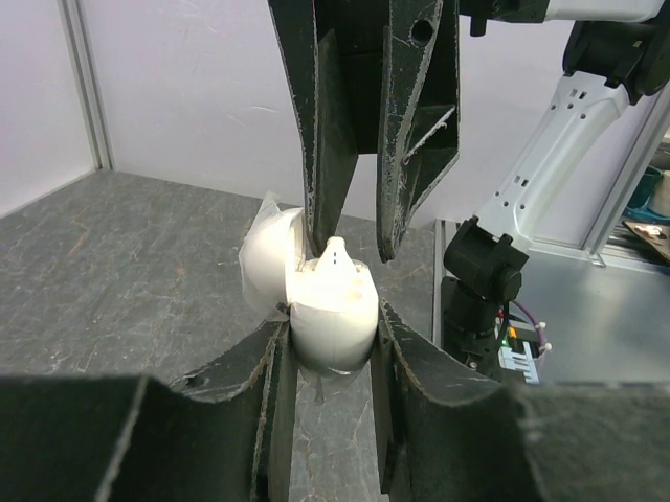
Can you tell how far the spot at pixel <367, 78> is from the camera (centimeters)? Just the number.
18.3

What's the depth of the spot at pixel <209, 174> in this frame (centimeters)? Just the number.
85.9

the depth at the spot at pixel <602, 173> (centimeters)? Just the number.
71.1

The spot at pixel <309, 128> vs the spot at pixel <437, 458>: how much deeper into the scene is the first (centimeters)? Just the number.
10.3

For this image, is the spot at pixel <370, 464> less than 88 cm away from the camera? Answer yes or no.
Yes

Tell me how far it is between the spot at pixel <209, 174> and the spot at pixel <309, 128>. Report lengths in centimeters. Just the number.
75.8

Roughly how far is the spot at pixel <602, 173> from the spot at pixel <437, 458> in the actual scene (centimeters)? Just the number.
80.9

